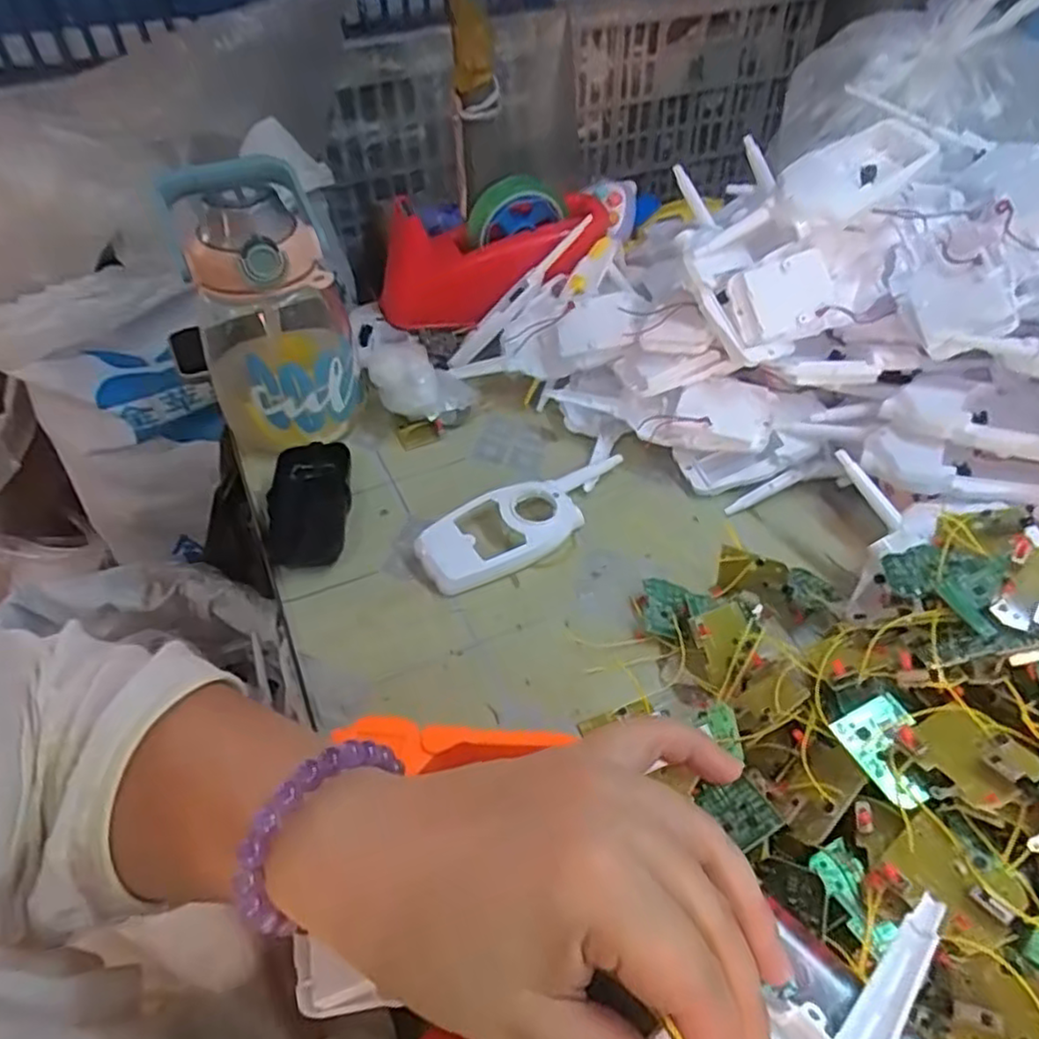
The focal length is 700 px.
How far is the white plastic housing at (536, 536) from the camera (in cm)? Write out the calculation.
Endpoints: (413, 545), (620, 462)
Actual span ~ 15.3 cm
Span in pixels = sqrt((620 - 413)**2 + (545 - 462)**2) = 223 px
Depth = focal length * actual span / span in pixels = 700 * 15.3 / 223 = 48.0 cm
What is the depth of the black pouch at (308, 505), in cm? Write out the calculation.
Endpoints: (312, 442), (306, 569)
Actual span ~ 9.0 cm
Span in pixels = sqrt((312 - 306)**2 + (569 - 442)**2) = 127 px
Depth = focal length * actual span / span in pixels = 700 * 9.0 / 127 = 49.6 cm
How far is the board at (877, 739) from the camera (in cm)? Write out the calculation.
Endpoints: (851, 710), (927, 801)
Actual span ~ 5.0 cm
Span in pixels = sqrt((927 - 851)**2 + (801 - 710)**2) = 119 px
Depth = focal length * actual span / span in pixels = 700 * 5.0 / 119 = 29.4 cm
